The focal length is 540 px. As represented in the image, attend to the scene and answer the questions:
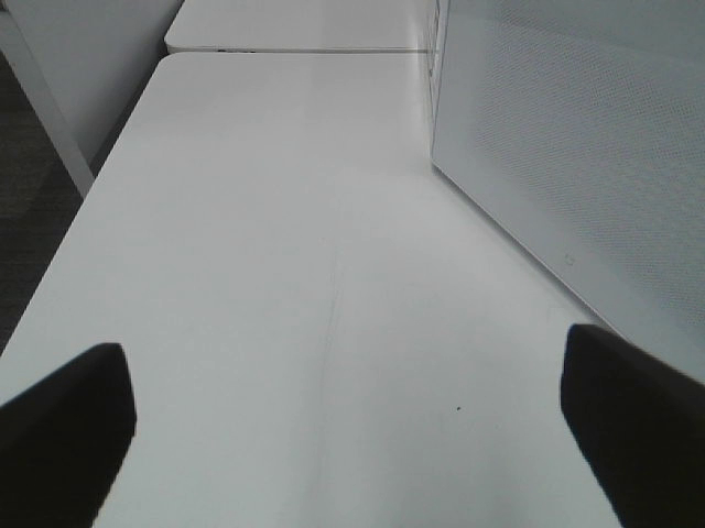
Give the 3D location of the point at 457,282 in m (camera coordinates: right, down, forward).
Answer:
(0.091, 0.036, 0.460)

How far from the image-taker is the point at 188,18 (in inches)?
31.22

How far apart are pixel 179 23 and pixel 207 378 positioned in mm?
574

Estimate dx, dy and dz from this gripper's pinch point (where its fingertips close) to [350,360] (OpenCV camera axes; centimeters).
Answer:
(0.0, 6.0, 29.2)

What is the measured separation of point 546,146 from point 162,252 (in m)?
0.34

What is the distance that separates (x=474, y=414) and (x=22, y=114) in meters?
1.96

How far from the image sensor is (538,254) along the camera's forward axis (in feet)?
1.50

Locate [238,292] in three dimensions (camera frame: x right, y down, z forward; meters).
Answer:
(-0.095, 0.044, 0.460)

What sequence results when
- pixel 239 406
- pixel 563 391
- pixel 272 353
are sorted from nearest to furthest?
pixel 563 391
pixel 239 406
pixel 272 353

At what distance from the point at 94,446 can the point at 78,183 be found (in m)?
0.59

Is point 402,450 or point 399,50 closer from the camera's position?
point 402,450

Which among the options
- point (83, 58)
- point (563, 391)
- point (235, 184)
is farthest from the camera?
point (83, 58)

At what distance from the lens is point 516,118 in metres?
0.41

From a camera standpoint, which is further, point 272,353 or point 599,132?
point 272,353

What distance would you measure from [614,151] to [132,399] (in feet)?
1.06

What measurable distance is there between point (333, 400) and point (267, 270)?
0.14 meters

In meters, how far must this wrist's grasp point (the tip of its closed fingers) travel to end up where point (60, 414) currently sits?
0.06

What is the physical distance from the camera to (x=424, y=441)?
36.9 cm

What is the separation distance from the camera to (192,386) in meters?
0.40

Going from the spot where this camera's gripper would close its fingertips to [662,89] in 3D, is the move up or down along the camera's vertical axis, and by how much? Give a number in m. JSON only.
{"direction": "up", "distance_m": 0.114}

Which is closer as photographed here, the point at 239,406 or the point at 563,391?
the point at 563,391

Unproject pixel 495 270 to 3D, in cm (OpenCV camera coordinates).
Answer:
(12.4, 2.6, 46.7)

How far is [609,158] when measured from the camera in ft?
1.14

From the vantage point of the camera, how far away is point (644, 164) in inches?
12.87

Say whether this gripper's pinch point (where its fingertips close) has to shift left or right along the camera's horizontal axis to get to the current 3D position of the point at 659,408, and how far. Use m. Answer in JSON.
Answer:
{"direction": "right", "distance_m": 0.050}

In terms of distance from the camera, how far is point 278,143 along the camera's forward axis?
595 millimetres

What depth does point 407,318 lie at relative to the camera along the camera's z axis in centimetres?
43.7
